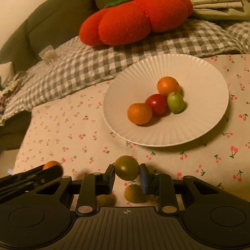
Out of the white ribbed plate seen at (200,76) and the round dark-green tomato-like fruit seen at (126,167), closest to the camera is the round dark-green tomato-like fruit.
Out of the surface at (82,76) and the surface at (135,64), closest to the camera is the surface at (135,64).
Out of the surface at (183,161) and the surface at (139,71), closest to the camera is the surface at (183,161).
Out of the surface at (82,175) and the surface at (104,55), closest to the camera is the surface at (82,175).
